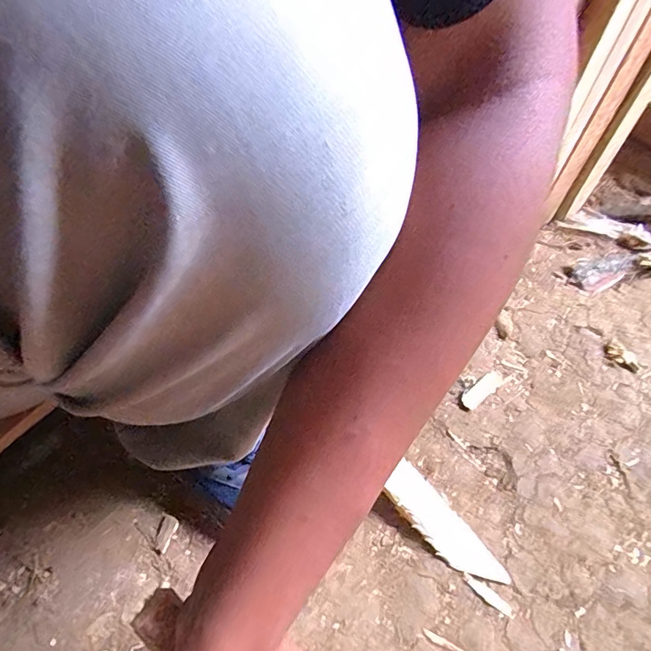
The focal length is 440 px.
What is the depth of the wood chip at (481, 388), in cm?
56.2
